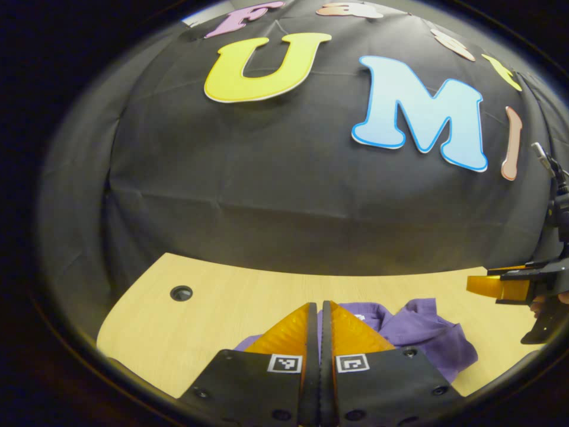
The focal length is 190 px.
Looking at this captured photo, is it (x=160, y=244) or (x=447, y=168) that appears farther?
(x=160, y=244)

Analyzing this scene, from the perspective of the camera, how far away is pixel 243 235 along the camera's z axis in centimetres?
50.9

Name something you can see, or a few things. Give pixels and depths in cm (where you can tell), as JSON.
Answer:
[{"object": "table", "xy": [224, 308], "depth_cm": 38.9}, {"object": "garment", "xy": [432, 338]}]

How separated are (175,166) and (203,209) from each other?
158mm

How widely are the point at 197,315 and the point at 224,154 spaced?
1.413 feet

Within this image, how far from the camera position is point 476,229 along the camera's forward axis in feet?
1.237

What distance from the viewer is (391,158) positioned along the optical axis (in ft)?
1.165

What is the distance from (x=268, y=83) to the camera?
12.19 inches

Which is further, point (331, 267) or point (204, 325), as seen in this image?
point (331, 267)

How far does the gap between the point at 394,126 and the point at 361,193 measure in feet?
0.648

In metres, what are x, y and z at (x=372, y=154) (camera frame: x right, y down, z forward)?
(0.186, -0.149, 0.362)

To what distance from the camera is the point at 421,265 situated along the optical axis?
1.582 ft

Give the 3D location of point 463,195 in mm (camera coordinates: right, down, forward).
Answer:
(483, -62, 344)

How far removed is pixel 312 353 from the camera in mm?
66

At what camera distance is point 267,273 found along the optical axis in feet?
1.814

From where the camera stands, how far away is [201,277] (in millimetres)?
503

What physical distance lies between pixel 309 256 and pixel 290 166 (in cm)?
28.1

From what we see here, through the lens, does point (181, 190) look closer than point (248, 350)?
No
